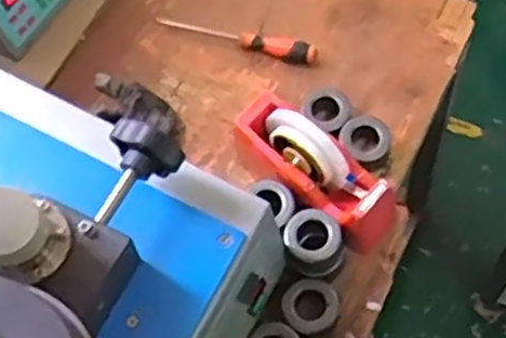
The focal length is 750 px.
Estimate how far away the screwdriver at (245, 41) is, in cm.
98.9
